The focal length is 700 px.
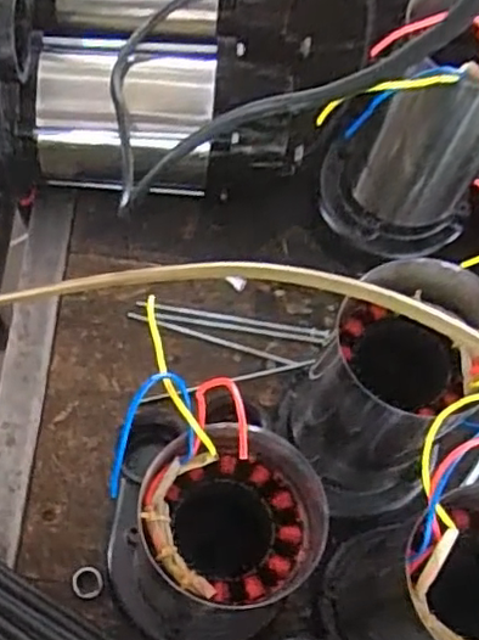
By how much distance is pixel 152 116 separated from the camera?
1.887 ft

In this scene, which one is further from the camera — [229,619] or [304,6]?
[304,6]

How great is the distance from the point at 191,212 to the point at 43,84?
0.493ft

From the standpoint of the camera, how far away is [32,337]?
1.806 ft

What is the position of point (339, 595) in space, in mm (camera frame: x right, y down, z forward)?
(67, 184, 449)

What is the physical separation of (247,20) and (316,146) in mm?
114

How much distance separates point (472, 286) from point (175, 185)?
281mm

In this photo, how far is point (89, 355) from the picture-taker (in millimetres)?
547

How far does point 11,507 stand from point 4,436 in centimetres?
5.7

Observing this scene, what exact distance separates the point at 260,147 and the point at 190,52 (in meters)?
0.09

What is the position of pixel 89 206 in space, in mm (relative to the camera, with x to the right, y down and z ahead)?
(-129, -89, 607)

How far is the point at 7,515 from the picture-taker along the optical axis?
0.48m

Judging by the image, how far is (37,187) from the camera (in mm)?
597

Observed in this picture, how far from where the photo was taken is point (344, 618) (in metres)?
0.45

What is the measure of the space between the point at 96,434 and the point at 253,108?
0.836ft

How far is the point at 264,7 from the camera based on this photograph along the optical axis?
0.63m

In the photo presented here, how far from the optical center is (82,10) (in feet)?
2.08

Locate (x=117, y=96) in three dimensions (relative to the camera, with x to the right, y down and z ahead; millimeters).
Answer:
(-94, -155, 553)

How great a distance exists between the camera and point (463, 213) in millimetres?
595
